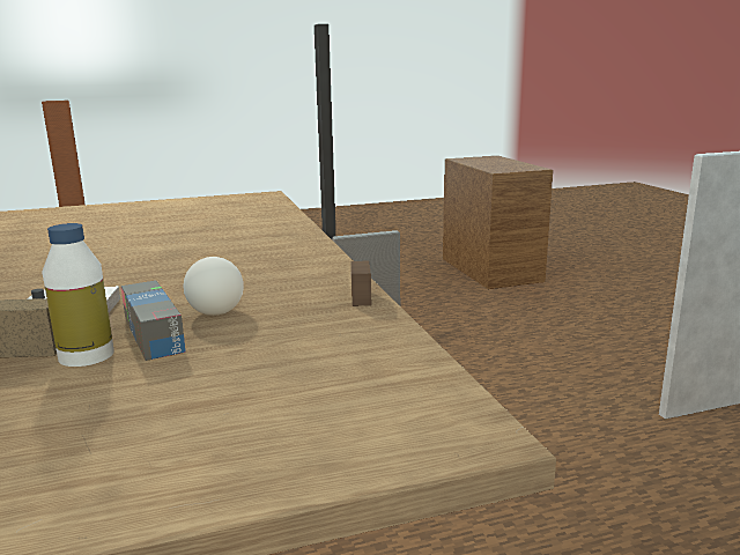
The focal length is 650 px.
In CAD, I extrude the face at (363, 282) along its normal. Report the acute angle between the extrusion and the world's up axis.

90°

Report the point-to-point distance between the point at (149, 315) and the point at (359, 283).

9 inches

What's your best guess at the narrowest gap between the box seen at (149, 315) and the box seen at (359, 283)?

8 inches

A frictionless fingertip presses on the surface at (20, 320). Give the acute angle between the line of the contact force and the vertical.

90°

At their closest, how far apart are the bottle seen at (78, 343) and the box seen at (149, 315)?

1 inch

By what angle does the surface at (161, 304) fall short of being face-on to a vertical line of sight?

0°

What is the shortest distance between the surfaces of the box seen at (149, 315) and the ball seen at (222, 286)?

1 inch

